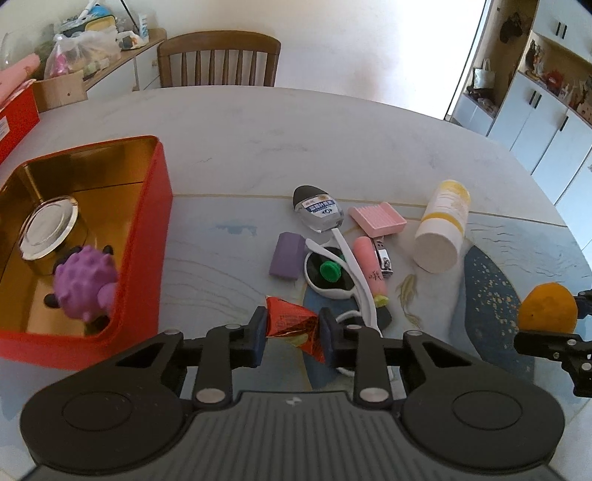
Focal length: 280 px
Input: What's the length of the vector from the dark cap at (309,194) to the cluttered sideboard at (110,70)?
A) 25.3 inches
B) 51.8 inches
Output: A
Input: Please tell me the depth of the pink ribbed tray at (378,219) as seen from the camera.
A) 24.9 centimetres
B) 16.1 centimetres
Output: A
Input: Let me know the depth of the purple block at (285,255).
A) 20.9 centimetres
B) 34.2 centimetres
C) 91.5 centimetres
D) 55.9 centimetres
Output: A
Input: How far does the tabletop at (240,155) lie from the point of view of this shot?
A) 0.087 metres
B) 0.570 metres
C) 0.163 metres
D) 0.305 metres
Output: D
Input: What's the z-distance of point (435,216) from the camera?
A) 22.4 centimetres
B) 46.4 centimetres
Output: A
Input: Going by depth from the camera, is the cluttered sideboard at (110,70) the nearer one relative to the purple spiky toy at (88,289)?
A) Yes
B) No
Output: B
